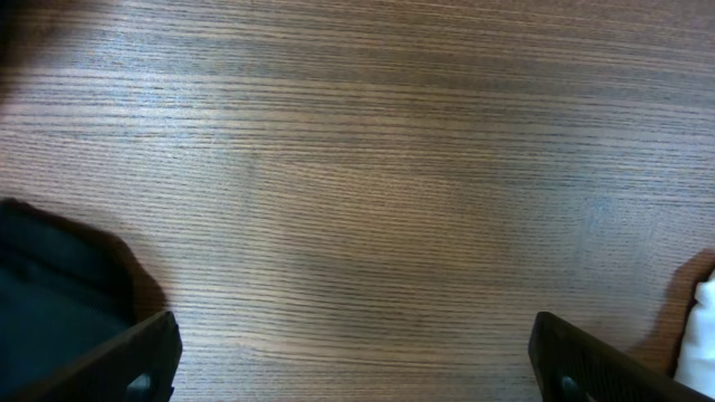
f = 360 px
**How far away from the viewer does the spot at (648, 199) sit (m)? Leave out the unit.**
0.180

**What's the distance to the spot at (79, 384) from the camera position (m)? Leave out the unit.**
0.062

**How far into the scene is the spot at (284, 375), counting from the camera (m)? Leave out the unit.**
0.183

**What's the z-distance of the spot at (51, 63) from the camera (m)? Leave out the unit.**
0.145

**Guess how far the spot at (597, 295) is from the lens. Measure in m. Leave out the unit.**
0.189

